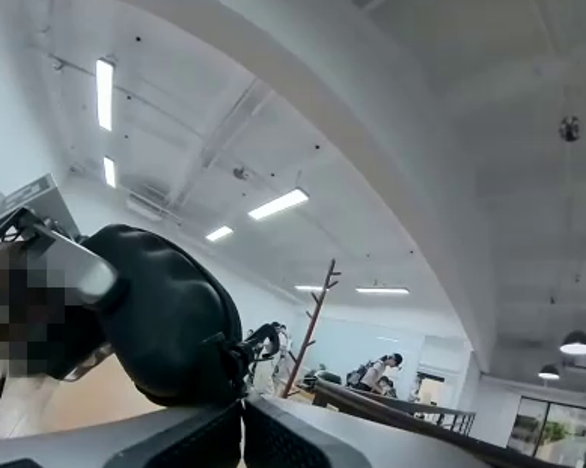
Need to know if the case at x=163, y=313 is further from the camera than the spot at x=157, y=247. Answer yes or no.
No
Under 280 centimeters from the camera, the spot at x=178, y=235? Answer yes or no.
No
For this image, is the spot at x=192, y=313 less than 5.6 centimeters away from the camera? Answer yes or no.
No
Would you say the spot at x=166, y=256 or the spot at x=151, y=301 is farther from the camera?
The spot at x=166, y=256
What's the range from the camera to the spot at x=237, y=367, in cm?
About 8 centimeters
